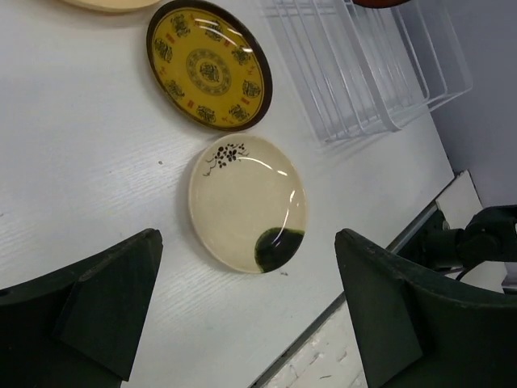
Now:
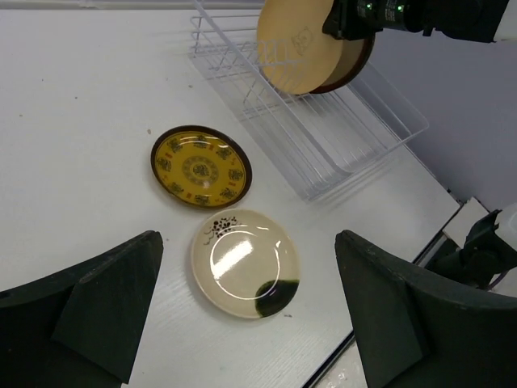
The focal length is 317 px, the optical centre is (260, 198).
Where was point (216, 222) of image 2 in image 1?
[220, 148]
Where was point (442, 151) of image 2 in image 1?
[457, 114]
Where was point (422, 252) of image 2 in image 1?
[415, 219]
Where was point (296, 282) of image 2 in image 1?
[300, 234]
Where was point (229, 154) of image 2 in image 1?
[247, 59]
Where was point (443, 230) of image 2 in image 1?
[435, 200]
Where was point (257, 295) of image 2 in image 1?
[257, 244]
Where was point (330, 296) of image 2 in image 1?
[329, 255]
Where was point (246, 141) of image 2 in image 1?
[269, 46]
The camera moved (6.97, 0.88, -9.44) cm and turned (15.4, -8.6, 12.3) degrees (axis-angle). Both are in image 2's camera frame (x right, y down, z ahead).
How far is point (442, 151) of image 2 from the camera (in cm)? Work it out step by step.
Same point in image 1: (457, 114)
Lens distortion: small
With the camera's turn undone = (457, 114) rotated by (-15.4, 8.6, -12.3) degrees = (501, 150)
Disparity in x = 501 - 442 = 59 px
Pixels from centre = 501 - 260 = 241 px
Depth = (focal length × move right - pixels from centre × move ahead) / disparity = (317 × 6.97 - 241 × (-9.44)) / 59 = (2209.49 - (-2275.04)) / 59 = 4484.53 / 59 = 76.0 cm
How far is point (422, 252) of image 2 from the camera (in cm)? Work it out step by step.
Same point in image 1: (415, 219)
Lens distortion: small
With the camera's turn undone = (415, 219) rotated by (-15.4, 8.6, -12.3) degrees = (499, 269)
Disparity in x = 499 - 422 = 77 px
Pixels from centre = 499 - 260 = 239 px
Depth = (focal length × move right - pixels from centre × move ahead) / disparity = (317 × 6.97 - 239 × (-9.44)) / 77 = (2209.49 - (-2256.16)) / 77 = 4465.65 / 77 = 58.0 cm
